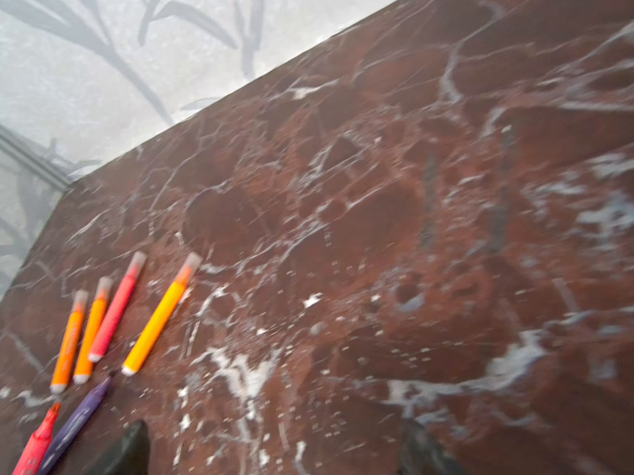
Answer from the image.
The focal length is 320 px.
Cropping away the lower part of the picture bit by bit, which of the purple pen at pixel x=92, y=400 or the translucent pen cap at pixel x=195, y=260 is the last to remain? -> the translucent pen cap
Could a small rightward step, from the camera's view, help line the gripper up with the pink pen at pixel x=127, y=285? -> no
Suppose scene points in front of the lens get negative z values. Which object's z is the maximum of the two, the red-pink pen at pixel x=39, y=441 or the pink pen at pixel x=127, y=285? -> the red-pink pen
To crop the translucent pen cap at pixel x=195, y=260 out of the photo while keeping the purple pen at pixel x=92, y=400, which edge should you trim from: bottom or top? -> top
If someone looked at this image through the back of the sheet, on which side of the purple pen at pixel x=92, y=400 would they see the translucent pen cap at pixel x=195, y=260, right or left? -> left
